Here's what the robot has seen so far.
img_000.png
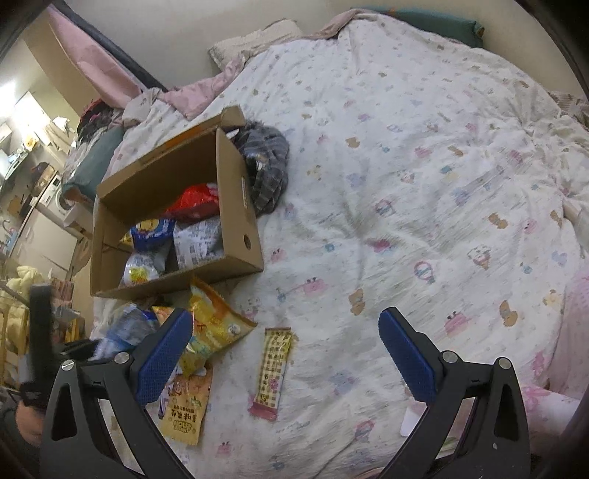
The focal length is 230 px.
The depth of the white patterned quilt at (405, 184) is 0.253 meters.
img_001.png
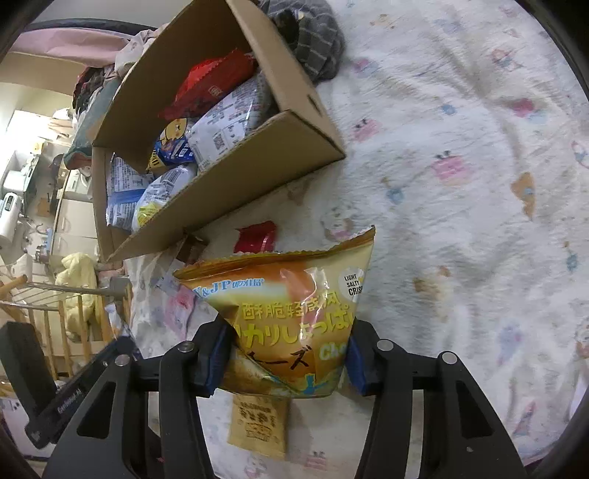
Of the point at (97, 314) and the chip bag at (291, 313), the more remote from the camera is the point at (97, 314).
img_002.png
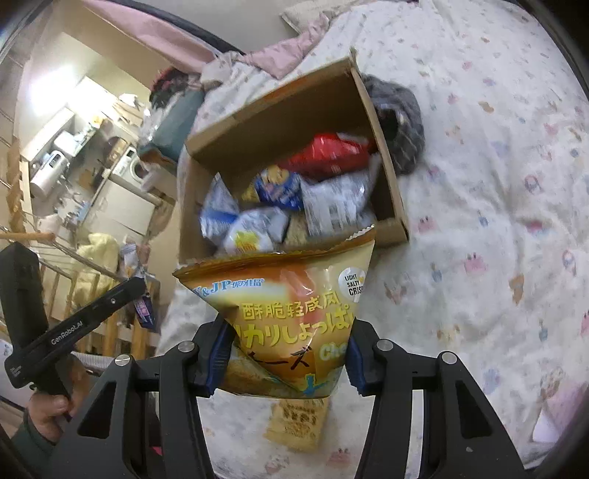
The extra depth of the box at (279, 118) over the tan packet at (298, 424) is 0.098 meters.
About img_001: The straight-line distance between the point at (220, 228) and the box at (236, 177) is 0.095 meters.
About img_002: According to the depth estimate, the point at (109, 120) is 1.959 meters from the camera.
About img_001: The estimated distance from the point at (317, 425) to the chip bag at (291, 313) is 0.111 meters.
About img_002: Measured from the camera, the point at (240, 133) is 0.291 meters away.
